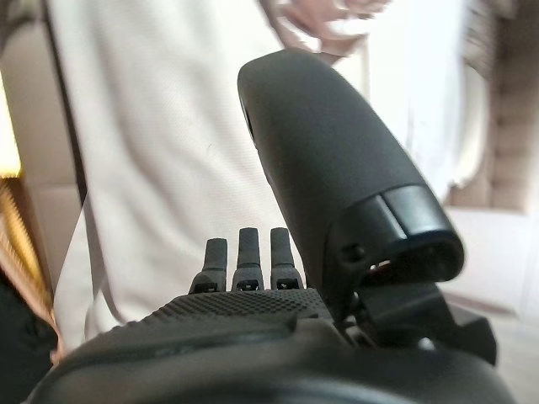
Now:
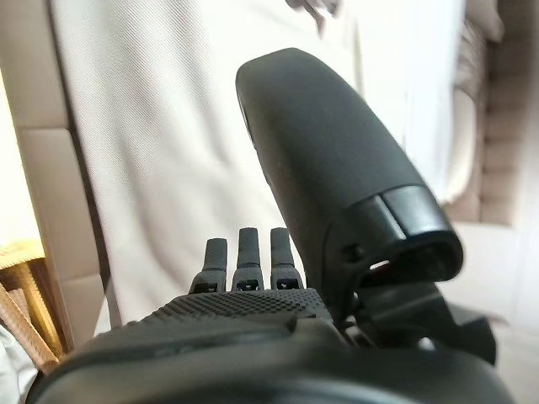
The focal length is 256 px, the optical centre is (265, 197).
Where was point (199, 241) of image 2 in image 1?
[182, 141]
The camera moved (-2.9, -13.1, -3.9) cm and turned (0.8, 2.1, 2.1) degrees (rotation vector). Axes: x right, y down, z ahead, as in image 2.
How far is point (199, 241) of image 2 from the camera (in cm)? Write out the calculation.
Same point in image 1: (182, 141)
Lens distortion: small
Without the rotation = (182, 141) rotated by (-0.8, -2.1, -2.1) degrees = (170, 147)
Parallax in y = 147 - 241 = -94 px
Pixels from centre = 147 - 197 = -50 px
Depth = (focal length * move down - pixels from centre * move ahead) / parallax = (256 * (-13.1) - (-50) * (-3.9)) / (-94) = (-3353.6 - 195) / (-94) = -3548.6 / (-94) = 37.8 cm
